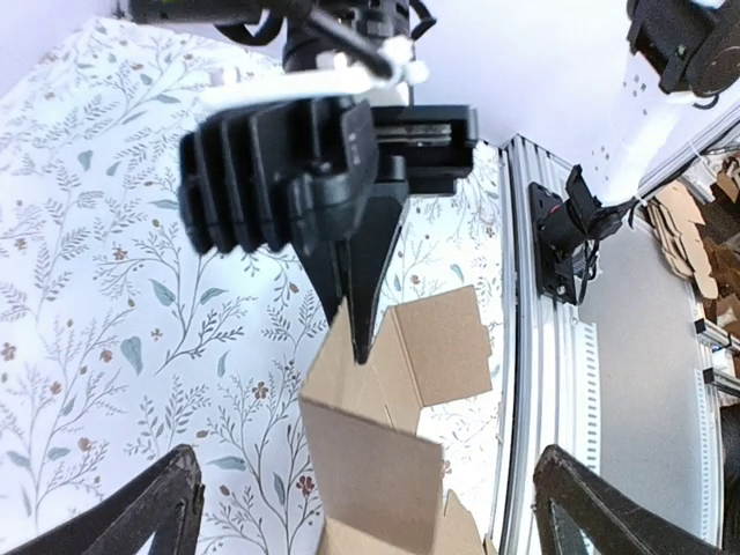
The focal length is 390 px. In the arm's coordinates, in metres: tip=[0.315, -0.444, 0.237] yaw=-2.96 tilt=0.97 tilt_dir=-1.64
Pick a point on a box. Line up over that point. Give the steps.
Box: at (378, 473)
Spot straight below the gripper: (368, 475)
Offset right in the image ~ 0.002 m
Offset up in the image ~ 0.001 m
Image right, in the arm's axes = (cos(yaw), sin(yaw)) = (cos(-2.96), sin(-2.96)) = (-0.984, -0.181)
Image up, in the arm's axes = (-sin(yaw), cos(yaw)) = (0.181, -0.984)
Move = offset right * image right + offset up * image up = 0.002 * (-0.984, -0.181) + 0.001 * (0.181, -0.984) = (-0.002, -0.001) m
Target = tip + move = (0.315, -0.444) + (-0.002, -0.001) = (0.313, -0.445) m
Length of the move = sqrt((-0.002)**2 + (-0.001)**2) = 0.002 m
Lined up already (within 0.02 m)? 0.002 < 0.02, so yes
